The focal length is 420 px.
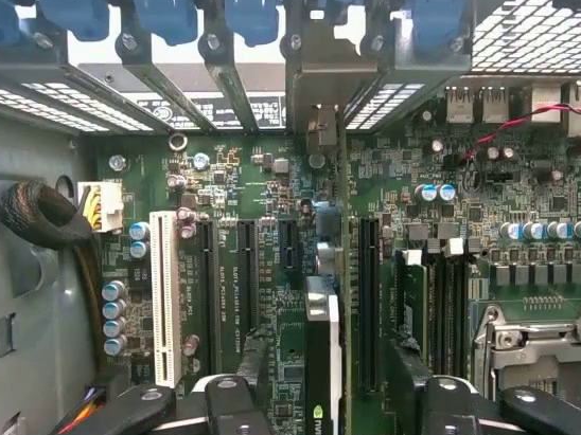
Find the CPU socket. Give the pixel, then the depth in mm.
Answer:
(543,346), 213 mm

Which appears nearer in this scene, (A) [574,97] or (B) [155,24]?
(B) [155,24]

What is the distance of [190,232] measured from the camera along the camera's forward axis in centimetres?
20.5

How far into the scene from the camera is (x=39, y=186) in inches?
6.25

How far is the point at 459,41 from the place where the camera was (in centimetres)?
10.2

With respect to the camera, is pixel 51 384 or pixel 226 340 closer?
pixel 51 384

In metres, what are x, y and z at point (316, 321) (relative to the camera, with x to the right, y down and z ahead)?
(0.009, 0.036, 0.146)

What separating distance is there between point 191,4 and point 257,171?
12.2 centimetres

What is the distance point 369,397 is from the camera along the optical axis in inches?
8.59

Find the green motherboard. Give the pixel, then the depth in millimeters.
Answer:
(246, 187), 214 millimeters

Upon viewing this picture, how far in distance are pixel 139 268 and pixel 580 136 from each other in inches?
8.69

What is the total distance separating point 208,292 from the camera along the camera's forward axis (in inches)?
8.41

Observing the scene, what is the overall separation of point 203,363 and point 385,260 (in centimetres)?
10.8

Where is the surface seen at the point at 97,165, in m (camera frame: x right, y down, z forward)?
(-0.097, -0.026, 0.212)

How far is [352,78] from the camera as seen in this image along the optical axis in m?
0.112

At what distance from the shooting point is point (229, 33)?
0.332 ft

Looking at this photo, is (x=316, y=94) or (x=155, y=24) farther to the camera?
(x=316, y=94)

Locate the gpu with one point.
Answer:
(322,367)

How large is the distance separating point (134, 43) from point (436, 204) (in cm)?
16.4

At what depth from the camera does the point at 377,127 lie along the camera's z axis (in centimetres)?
19.6
